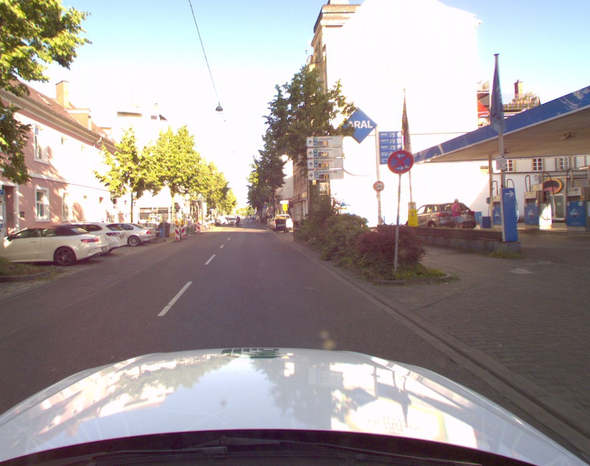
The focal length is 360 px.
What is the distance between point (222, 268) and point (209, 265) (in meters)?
0.89

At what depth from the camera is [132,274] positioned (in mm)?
9704

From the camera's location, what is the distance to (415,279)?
26.0ft

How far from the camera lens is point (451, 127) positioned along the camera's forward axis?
32.4m

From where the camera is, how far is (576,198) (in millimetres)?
15739

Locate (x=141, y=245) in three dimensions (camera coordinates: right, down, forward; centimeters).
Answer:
(-928, 76, 2026)

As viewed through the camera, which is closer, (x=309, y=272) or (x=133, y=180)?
(x=309, y=272)

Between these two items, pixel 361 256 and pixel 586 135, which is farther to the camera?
pixel 586 135

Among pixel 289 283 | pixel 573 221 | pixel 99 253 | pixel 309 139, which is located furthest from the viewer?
pixel 309 139

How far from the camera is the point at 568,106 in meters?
12.3

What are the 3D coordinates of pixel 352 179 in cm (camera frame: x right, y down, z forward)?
(465, -459, 3124)

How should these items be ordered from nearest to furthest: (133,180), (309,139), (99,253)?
(99,253) → (309,139) → (133,180)

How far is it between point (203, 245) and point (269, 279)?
39.2 feet

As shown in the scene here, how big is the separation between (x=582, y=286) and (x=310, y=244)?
33.7 ft

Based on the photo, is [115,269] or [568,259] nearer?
[568,259]

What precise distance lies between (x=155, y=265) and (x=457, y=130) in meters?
29.6

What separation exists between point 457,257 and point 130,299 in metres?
9.28

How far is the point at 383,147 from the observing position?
20.7 m

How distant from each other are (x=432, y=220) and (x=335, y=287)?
10.9 m

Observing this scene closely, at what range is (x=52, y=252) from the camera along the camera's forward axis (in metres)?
11.3

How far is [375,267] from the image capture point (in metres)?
8.81

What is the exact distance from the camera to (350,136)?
780 inches

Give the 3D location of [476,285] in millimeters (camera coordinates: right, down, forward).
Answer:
(3423, 980, 7543)
